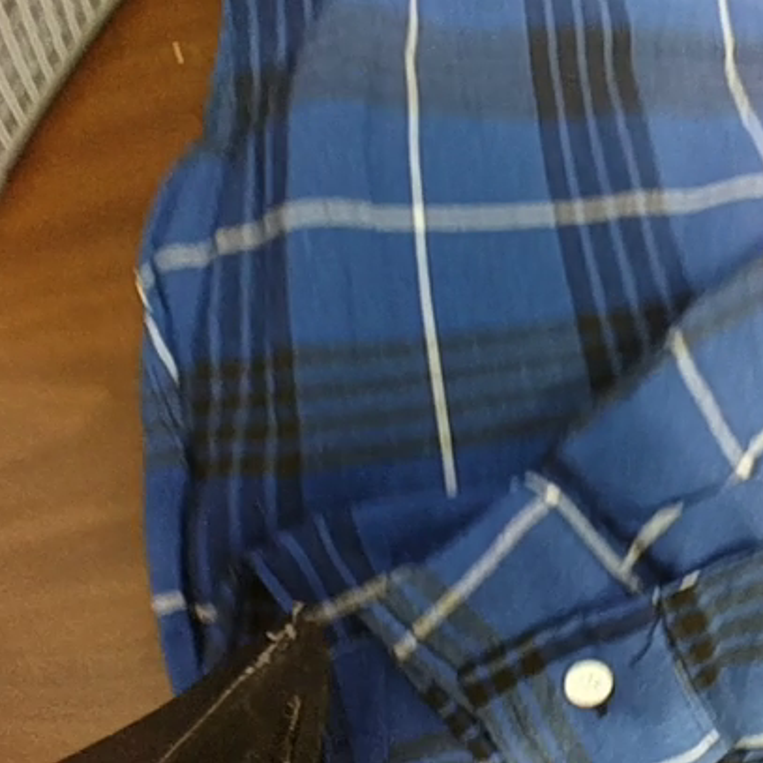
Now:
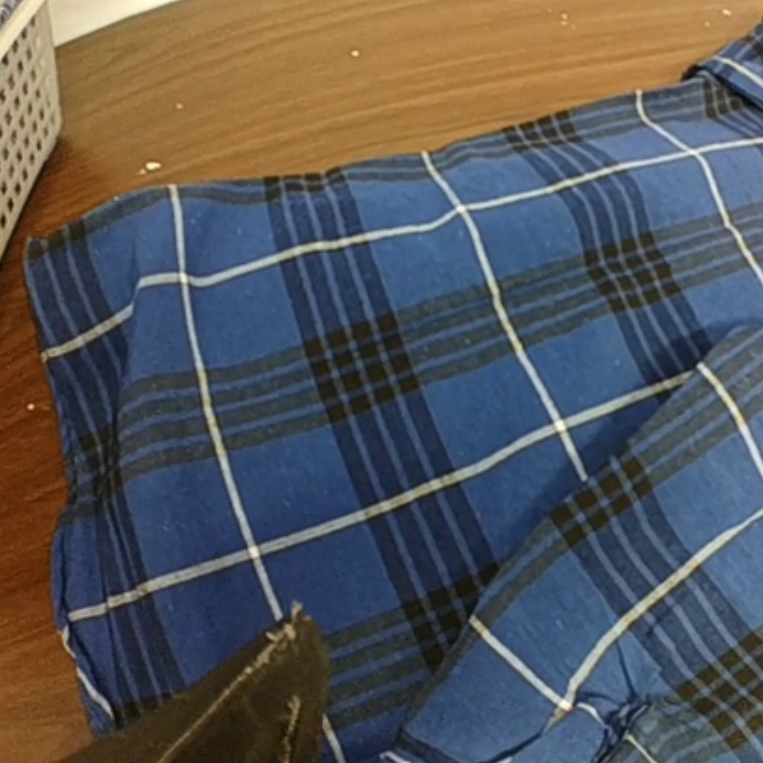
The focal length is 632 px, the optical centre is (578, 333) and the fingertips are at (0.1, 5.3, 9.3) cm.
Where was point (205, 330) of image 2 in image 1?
out of view
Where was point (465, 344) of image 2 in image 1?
[694, 88]
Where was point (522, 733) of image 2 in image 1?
[695, 482]
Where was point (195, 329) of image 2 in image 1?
out of view
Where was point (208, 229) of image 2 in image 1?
out of view
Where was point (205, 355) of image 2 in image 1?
[420, 15]
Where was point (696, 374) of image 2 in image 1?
out of view
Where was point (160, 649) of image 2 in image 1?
[272, 290]
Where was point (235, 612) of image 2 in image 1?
[377, 274]
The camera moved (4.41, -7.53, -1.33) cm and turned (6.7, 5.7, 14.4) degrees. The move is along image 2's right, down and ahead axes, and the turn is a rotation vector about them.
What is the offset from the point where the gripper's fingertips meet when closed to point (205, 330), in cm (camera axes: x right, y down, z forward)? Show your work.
In image 1: out of view, so can't triangulate
Depth ≈ 20.9 cm
Right of the camera ≈ -14.0 cm
Down from the camera ≈ -0.1 cm
From the fingertips = (right, down, depth) − fingertips = (-14.0, -0.1, 20.9) − (0.1, 5.3, 9.3) = (-14.1, -5.4, 11.6) cm
Between the fingers? no
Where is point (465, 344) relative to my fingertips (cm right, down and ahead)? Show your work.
In image 1: (694, 88)
Lens distortion: too large to triangulate
Depth ≈ 24.8 cm
Right of the camera = (x − centre x) × depth ÷ focal length = (465 − 578) × 24.8 ÷ 632 = -4.4 cm
Down from the camera = (y − centre y) × depth ÷ focal length = (344 − 333) × 24.8 ÷ 632 = 0.4 cm
From the fingertips = (right, down, depth) − fingertips = (-4.4, 0.4, 24.8) − (0.1, 5.3, 9.3) = (-4.5, -4.9, 15.5) cm
Between the fingers? no
